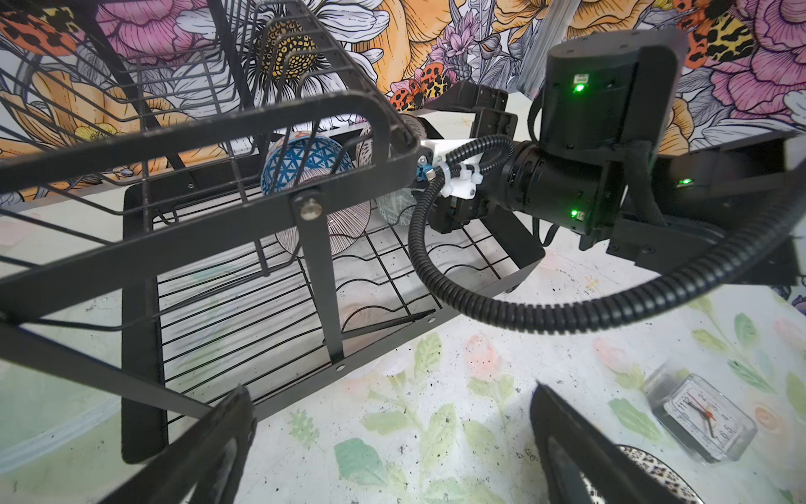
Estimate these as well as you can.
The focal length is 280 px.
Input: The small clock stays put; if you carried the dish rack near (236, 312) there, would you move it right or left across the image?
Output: right
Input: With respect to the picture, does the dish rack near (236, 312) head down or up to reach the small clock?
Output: down
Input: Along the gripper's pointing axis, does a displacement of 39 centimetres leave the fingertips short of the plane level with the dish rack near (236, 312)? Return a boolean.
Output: False
